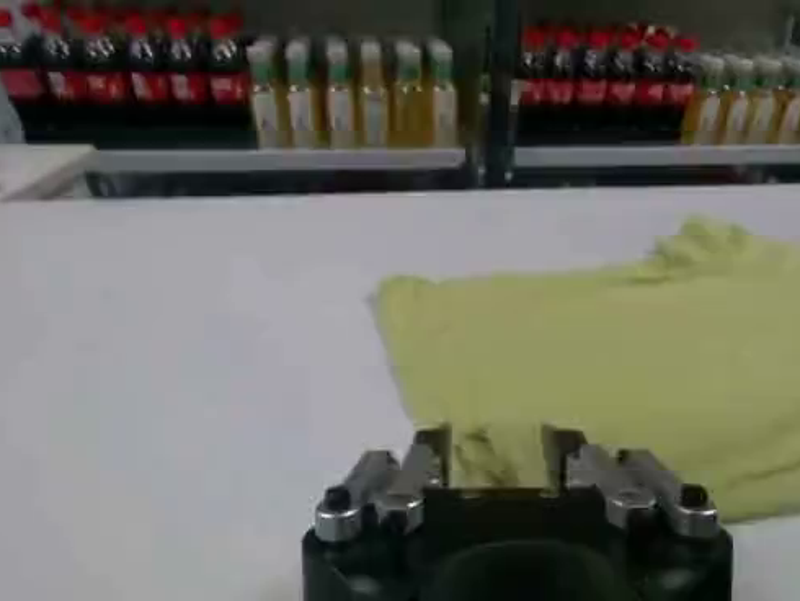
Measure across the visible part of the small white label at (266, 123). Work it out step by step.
Actual size: about 9.9 cm
Edge pixels: (262, 94), (270, 145)
Size in the image = sqrt((270 - 262)^2 + (145 - 94)^2) = 52 px
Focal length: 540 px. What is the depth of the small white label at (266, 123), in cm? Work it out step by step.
Distance = focal length * actual size / size in the image = 540 * 9.9 / 52 = 102.8 cm
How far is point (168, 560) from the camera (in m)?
0.230
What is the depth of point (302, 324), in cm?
40.4
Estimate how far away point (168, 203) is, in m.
0.612
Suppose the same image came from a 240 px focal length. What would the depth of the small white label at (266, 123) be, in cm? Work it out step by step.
Distance = focal length * actual size / size in the image = 240 * 9.9 / 52 = 45.7 cm
